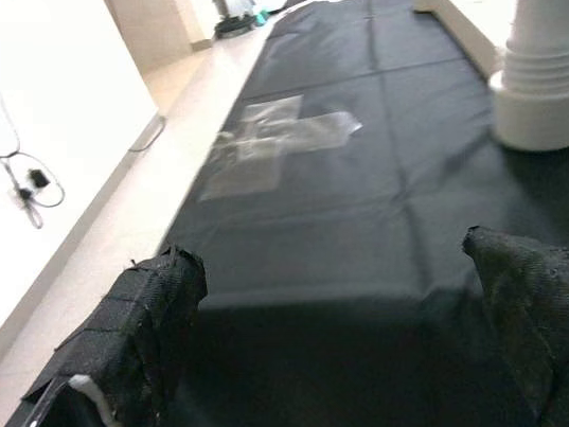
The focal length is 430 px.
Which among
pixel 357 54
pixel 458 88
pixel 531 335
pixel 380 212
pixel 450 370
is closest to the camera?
pixel 531 335

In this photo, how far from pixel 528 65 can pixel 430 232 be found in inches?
4.29

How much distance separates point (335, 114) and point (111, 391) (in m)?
0.325

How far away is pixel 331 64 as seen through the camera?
18.02 inches

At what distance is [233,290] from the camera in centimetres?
22.6

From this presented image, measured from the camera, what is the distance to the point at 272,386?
0.742 feet

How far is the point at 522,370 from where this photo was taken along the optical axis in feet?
0.259

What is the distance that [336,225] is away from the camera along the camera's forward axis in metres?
0.250

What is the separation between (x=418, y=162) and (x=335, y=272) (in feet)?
0.343

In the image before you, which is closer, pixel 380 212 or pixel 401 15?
pixel 380 212

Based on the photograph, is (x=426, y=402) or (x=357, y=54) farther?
(x=357, y=54)

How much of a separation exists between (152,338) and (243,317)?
146mm

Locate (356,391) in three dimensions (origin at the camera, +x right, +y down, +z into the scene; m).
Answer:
(0.036, 0.089, 0.213)

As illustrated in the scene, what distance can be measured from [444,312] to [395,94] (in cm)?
22.8

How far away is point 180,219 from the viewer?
29.5cm

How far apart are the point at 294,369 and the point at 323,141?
17.7cm

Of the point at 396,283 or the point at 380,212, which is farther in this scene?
the point at 380,212

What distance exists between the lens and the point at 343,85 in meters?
0.404

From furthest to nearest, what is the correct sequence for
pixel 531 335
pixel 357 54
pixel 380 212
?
pixel 357 54, pixel 380 212, pixel 531 335

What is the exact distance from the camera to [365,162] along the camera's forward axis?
29.3 cm

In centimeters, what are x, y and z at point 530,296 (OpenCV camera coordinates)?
(4.5, 1.5, 7.5)

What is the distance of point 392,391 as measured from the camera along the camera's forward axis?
0.676 ft

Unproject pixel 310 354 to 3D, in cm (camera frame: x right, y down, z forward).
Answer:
(1.3, 7.0, 21.3)
